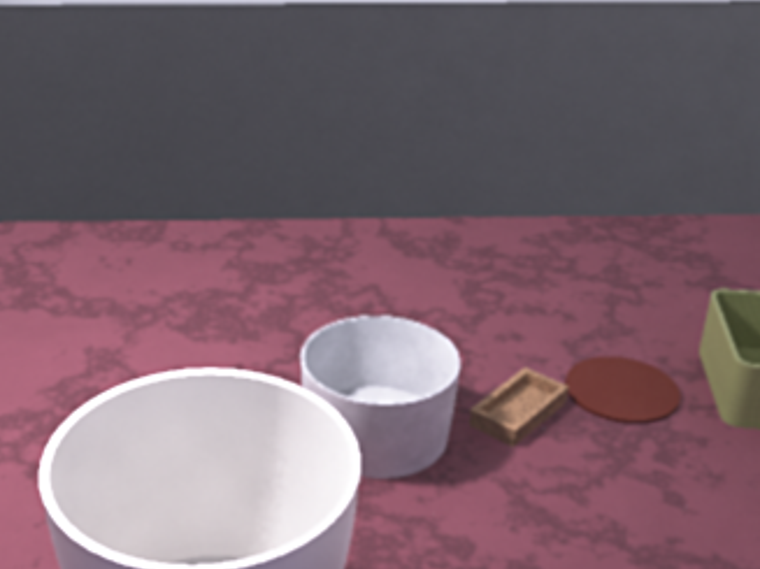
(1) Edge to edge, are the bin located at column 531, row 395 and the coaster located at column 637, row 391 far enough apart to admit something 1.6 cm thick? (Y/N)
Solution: N.
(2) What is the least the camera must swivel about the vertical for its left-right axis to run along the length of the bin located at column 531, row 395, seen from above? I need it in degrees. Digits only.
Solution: 52
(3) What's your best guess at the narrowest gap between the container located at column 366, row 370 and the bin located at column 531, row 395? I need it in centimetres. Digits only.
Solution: 2.0
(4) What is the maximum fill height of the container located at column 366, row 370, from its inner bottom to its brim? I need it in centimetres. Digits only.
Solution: 6.9
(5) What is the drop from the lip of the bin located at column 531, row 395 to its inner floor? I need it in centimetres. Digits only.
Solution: 1.2
